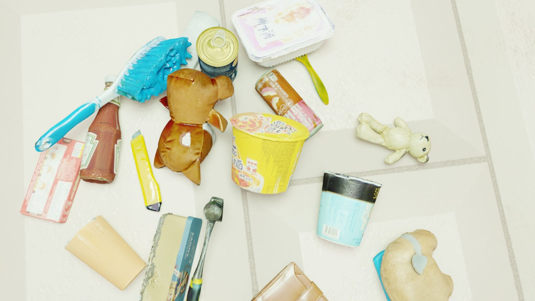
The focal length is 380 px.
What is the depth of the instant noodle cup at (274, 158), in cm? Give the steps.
Opposite edges: (269, 114), (269, 194)
Physical size parallel to the image plane ≈ 14.2 cm
Size in the image = 194 − 114 = 80 px
Distance = focal length × physical size ÷ size in the image = 380 × 14.2 ÷ 80 = 67.5 cm
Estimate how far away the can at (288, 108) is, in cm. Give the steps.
Opposite edges: (262, 75), (313, 134)
Physical size parallel to the image plane ≈ 15.2 cm
Size in the image = √((313 − 262)² + (134 − 75)²) = 78 px
Distance = focal length × physical size ÷ size in the image = 380 × 15.2 ÷ 78 = 74.1 cm
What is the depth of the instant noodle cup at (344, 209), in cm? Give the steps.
Opposite edges: (354, 176), (337, 244)
Physical size parallel to the image plane ≈ 12.6 cm
Size in the image = √((354 − 337)² + (244 − 176)²) = 70 px
Distance = focal length × physical size ÷ size in the image = 380 × 12.6 ÷ 70 = 68.4 cm
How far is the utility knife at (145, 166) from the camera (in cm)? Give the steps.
Opposite edges: (136, 131), (155, 211)
Physical size parallel to the image plane ≈ 15.5 cm
Size in the image = √((155 − 136)² + (211 − 131)²) = 82 px
Distance = focal length × physical size ÷ size in the image = 380 × 15.5 ÷ 82 = 71.8 cm
